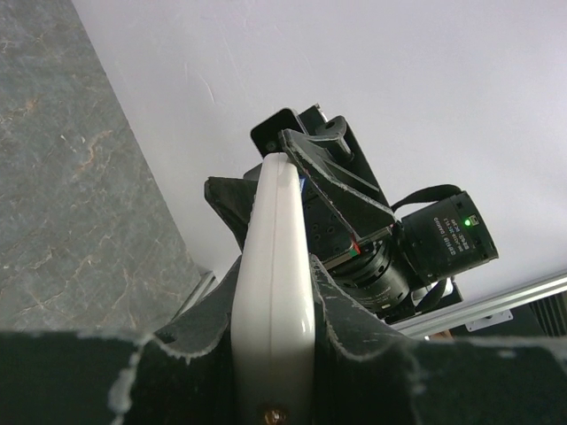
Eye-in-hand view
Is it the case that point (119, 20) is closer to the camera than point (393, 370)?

Nope

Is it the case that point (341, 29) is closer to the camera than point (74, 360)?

Nope

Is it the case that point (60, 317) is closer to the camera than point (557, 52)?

Yep

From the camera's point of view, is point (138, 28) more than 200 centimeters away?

Nope

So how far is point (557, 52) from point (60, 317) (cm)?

94.7 centimeters

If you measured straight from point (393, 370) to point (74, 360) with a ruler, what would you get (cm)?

2.8 centimeters

